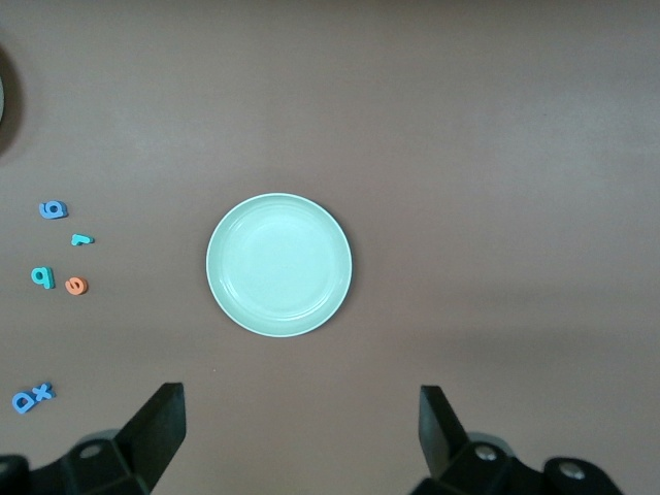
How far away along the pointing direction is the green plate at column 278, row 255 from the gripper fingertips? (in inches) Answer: about 15.9 inches
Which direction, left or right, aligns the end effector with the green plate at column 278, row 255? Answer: left
